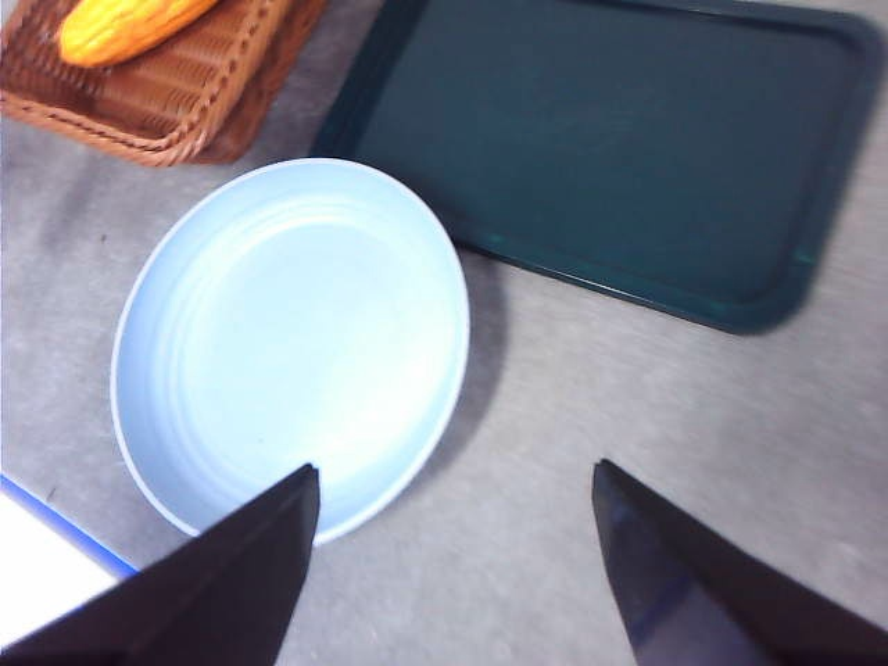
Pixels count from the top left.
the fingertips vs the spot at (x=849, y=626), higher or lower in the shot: higher
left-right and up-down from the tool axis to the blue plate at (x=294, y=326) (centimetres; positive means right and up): (-8.7, -4.8)
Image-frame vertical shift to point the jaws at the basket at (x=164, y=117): up
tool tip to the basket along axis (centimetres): 31.8
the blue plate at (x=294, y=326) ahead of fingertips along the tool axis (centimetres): 21.3
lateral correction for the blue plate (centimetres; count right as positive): -8.7
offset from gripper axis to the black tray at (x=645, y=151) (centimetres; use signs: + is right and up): (9.3, 4.3)
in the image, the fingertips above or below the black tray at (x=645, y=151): below
